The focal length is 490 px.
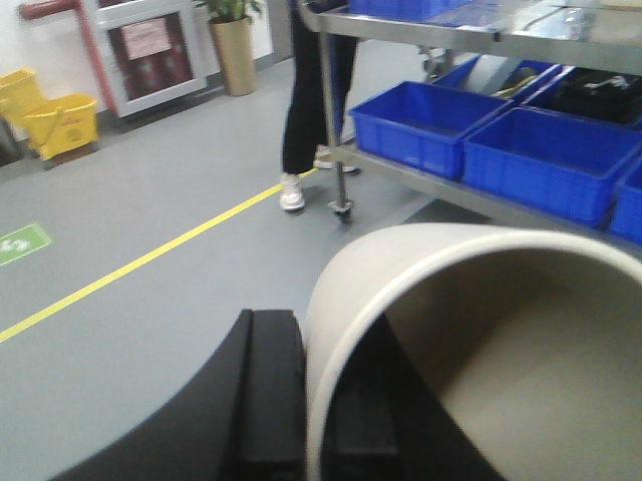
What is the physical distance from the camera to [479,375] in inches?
6.17

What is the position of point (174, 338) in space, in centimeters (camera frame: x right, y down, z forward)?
(-47.5, 42.1, 172.7)

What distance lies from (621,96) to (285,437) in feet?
5.87

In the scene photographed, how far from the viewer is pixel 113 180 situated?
2850 millimetres

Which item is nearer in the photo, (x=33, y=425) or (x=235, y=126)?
(x=33, y=425)

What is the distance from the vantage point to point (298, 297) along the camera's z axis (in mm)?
1828

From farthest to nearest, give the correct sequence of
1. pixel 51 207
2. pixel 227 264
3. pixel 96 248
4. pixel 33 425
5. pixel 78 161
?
pixel 78 161 → pixel 51 207 → pixel 96 248 → pixel 227 264 → pixel 33 425

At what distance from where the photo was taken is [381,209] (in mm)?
2243

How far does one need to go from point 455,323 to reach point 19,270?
2445 millimetres

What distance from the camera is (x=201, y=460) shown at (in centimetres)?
6.4

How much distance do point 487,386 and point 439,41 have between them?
4.409 feet

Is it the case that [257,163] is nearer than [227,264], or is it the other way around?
[227,264]

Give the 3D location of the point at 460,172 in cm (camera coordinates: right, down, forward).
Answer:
(48.7, -14.5, 160.8)

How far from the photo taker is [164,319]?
1814 millimetres

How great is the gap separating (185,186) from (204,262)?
733 millimetres

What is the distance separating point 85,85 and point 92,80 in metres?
0.06

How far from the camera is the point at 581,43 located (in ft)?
3.60

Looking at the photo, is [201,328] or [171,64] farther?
[171,64]

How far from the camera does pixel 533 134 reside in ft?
5.46

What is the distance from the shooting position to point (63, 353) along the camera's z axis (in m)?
1.74

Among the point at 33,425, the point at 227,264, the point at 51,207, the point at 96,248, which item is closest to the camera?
the point at 33,425

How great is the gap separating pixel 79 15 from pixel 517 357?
358.5 centimetres

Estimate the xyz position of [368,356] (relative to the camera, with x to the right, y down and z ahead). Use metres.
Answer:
(0.011, 0.027, 0.096)
